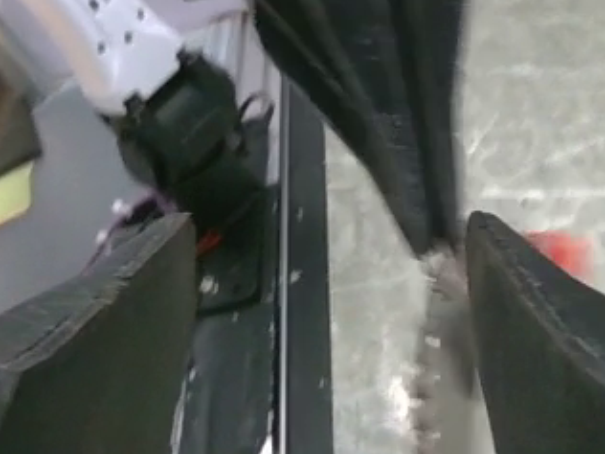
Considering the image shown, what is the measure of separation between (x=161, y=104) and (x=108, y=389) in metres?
0.419

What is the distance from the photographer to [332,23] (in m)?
0.152

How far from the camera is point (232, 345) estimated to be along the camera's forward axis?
0.534 m

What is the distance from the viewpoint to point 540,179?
0.525m

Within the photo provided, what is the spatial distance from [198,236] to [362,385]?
189 mm

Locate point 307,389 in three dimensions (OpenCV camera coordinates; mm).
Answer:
(4, 102, 494)

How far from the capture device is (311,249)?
56.7 cm

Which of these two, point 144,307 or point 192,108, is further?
point 192,108

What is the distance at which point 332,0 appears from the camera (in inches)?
5.86

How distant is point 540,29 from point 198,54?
0.304 m

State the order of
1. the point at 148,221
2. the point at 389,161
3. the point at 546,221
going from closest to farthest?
the point at 389,161 < the point at 546,221 < the point at 148,221

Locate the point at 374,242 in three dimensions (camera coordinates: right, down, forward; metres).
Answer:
(0.052, 0.010, 0.547)

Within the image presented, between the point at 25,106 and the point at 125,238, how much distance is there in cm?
29.8

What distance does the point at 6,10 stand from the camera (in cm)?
78.6

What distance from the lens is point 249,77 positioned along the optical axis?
0.732 meters

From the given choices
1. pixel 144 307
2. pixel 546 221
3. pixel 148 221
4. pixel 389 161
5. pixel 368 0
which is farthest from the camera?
pixel 148 221

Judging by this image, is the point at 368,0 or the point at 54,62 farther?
the point at 54,62

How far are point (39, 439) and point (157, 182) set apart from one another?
46.2 centimetres

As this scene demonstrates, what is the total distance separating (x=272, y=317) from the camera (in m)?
0.538

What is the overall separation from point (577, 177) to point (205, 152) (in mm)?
262

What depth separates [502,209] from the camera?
1.708 ft

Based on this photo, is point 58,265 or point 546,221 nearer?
point 546,221

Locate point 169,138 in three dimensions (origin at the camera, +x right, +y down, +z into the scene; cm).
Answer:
(-8.8, -5.9, 50.5)
